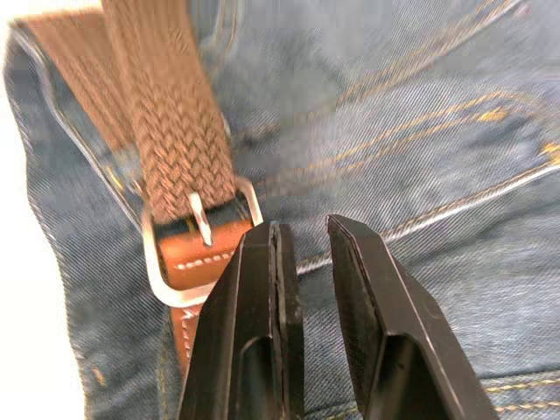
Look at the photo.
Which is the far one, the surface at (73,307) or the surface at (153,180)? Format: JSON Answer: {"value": "surface at (73,307)"}
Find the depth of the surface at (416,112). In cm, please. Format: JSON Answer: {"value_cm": 15.4}
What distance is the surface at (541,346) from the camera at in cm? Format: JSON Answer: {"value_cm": 10.6}
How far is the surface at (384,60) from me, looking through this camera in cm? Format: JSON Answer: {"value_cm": 17.5}
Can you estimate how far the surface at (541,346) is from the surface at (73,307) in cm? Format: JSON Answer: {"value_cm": 16.2}
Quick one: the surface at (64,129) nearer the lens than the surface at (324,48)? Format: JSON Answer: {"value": true}
